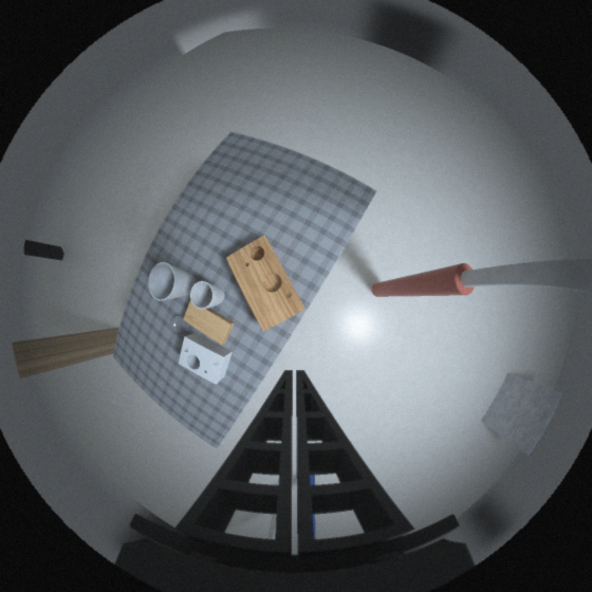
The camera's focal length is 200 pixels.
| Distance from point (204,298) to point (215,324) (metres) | 0.067 m |
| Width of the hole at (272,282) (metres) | 0.040 m |
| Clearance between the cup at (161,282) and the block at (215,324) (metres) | 0.019 m |
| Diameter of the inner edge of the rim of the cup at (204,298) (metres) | 0.055 m |
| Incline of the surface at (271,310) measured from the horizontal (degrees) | 0 deg |
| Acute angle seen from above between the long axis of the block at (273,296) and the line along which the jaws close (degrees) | 61 deg |
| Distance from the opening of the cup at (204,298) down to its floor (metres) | 0.075 m |
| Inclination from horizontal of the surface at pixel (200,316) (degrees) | 0 deg |
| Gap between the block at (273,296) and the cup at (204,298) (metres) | 0.051 m |
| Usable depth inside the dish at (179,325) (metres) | 0.010 m |
